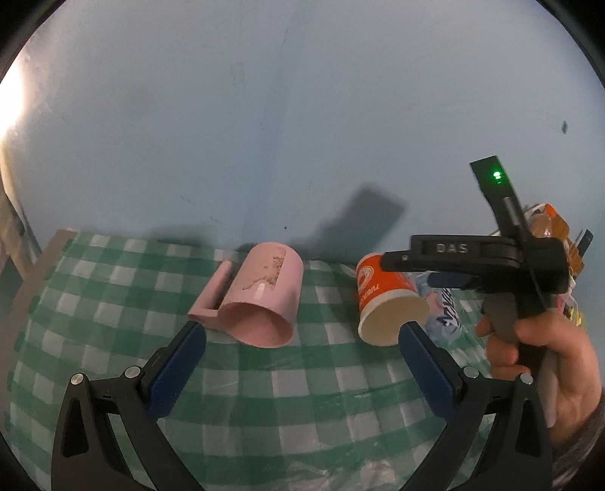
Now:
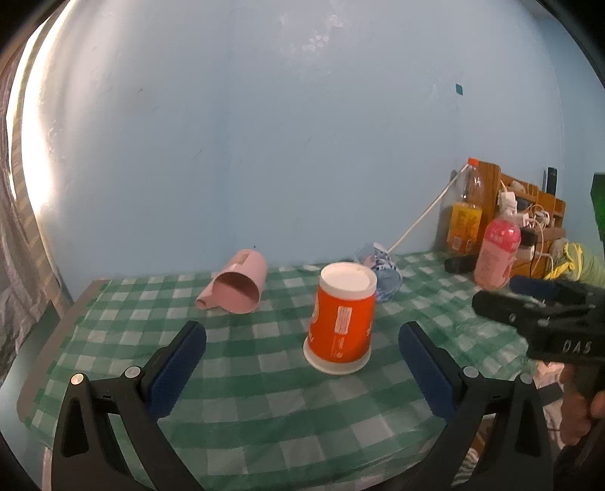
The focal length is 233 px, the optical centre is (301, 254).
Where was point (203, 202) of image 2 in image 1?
[224, 148]
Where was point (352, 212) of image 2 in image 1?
[423, 218]
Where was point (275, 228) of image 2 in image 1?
[323, 211]
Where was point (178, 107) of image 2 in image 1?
out of view
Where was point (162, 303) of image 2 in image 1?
[140, 296]
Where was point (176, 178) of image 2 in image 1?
[187, 102]
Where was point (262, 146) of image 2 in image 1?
[347, 89]
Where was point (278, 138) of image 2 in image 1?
[374, 86]
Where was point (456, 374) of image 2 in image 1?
on the gripper
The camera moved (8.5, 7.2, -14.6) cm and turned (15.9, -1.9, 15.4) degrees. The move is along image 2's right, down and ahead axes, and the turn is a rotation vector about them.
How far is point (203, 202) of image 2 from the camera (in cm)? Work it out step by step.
Match in image 1: (224, 148)
Lens distortion: too large to triangulate
Depth by eye ≈ 40.2 cm
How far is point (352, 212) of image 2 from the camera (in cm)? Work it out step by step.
Match in image 1: (423, 218)
Lens distortion: too large to triangulate
Depth by eye ≈ 47.9 cm
